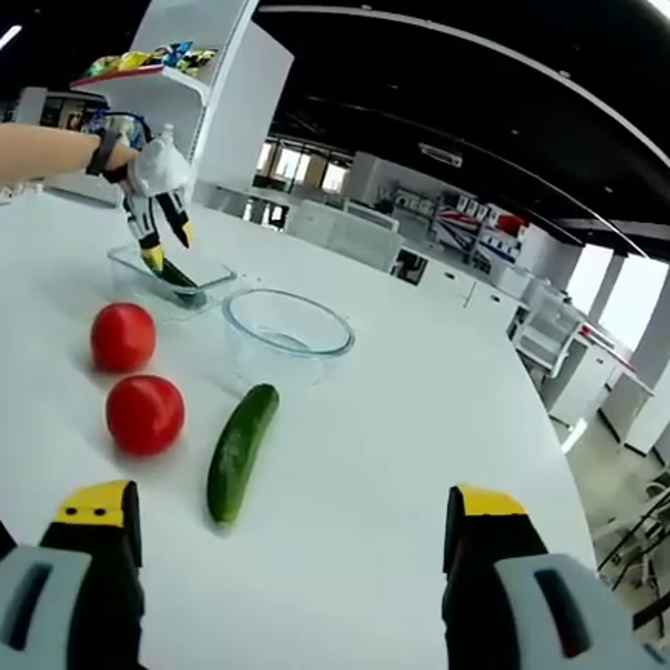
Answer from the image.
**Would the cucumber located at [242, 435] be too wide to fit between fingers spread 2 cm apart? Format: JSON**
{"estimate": true}

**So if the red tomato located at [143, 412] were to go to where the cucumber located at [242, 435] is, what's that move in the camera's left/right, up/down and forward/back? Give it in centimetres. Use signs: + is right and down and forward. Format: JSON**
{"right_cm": 6.9, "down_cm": 2.4, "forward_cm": 3.5}

